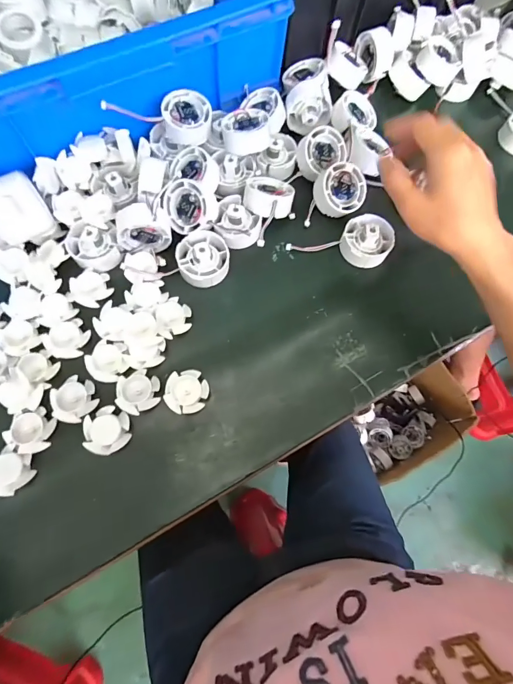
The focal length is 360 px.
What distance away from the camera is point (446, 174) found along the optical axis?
280 millimetres

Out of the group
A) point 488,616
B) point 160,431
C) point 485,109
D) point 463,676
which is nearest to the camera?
point 463,676

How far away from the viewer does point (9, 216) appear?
0.359 m

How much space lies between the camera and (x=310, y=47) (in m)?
0.461

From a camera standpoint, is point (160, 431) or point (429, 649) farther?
point (160, 431)

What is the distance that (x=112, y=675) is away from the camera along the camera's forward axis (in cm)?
88.8

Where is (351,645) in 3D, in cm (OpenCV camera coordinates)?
(5.4, 17.3, 20.6)

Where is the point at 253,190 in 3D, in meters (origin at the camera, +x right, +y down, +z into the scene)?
(-0.003, -0.162, 0.387)

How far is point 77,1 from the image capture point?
447 mm

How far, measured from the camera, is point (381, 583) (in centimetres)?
23.9

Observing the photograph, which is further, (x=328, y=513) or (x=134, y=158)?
(x=328, y=513)

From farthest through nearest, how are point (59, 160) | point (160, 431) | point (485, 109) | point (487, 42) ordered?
point (485, 109)
point (487, 42)
point (59, 160)
point (160, 431)

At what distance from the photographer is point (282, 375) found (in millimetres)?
358

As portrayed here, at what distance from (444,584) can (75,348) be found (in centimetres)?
35.5

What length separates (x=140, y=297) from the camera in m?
0.375

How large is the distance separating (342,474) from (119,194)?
48.6cm

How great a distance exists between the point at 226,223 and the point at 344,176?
14.3cm

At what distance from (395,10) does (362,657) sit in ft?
2.158

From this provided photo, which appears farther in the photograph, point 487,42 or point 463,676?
point 487,42

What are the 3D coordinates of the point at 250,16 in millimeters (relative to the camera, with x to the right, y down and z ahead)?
(-7, -337, 374)

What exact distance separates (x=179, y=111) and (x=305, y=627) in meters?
0.486

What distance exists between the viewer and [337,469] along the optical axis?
55.4 cm

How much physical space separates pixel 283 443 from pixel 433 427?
80.5 centimetres
